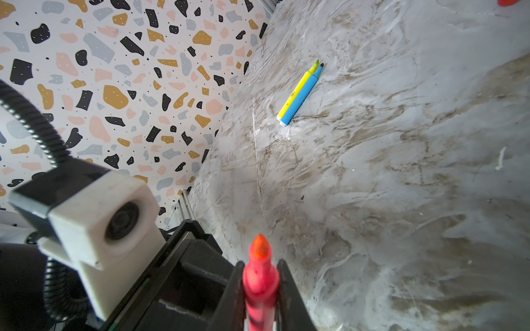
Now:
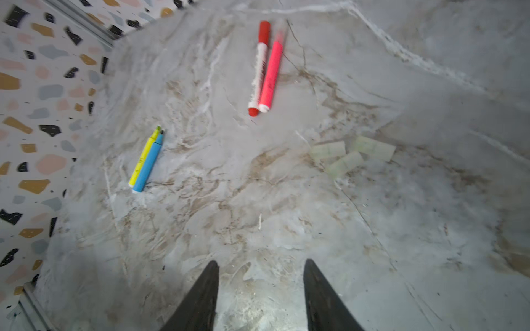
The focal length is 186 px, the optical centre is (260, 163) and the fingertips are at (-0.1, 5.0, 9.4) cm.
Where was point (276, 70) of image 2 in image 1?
out of view
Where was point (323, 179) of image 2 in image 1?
out of view
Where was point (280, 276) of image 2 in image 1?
out of view
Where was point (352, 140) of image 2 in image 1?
out of view
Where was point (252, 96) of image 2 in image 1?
out of view
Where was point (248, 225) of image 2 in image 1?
[467, 162]
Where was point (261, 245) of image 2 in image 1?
[501, 194]
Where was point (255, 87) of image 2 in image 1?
out of view
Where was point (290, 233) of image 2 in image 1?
out of view
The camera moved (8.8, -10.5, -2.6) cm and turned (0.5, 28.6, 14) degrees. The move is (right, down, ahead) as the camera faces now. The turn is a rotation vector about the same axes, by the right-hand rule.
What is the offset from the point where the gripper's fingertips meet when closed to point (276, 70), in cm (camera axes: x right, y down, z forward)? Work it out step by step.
Same point in image 1: out of view, so can't triangulate
Estimated depth ≈ 26.6 cm
Right of the camera ≈ 2.3 cm
Down from the camera ≈ -12.4 cm
Offset = (right, down, depth) - fingertips = (2.3, -12.4, 26.6) - (-0.1, 5.0, 9.4) = (2.4, -17.4, 17.2) cm
Between the fingers? no
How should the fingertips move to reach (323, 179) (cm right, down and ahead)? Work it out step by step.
Same point in image 1: out of view, so can't triangulate
Estimated depth ≈ 21.2 cm
Right of the camera = (x - centre x) * depth / focal length = (323 - 260) * 21.2 / 186 = 7.2 cm
Down from the camera = (y - centre y) * depth / focal length = (179 - 163) * 21.2 / 186 = 1.8 cm
Offset = (right, down, depth) - fingertips = (7.2, 1.8, 21.2) - (-0.1, 5.0, 9.4) = (7.3, -3.2, 11.8) cm
Between the fingers? no
